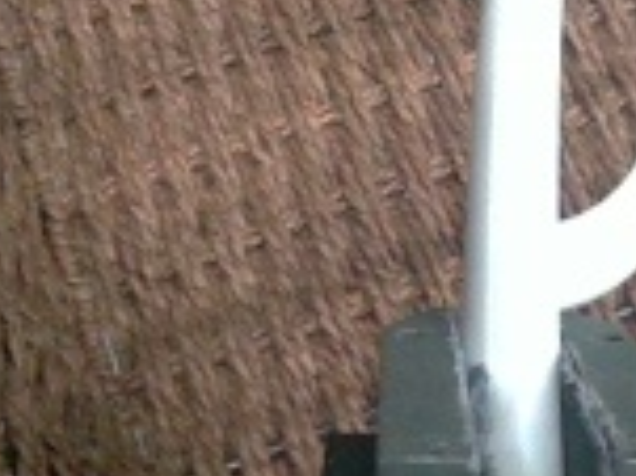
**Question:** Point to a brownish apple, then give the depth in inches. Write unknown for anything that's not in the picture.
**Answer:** unknown

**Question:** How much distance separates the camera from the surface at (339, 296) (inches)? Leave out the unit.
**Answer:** 8.5

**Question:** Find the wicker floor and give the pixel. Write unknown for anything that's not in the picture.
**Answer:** (166, 204)

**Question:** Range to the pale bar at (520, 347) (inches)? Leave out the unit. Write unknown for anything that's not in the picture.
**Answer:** 3.7

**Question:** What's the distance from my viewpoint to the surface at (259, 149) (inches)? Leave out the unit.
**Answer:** 9.1

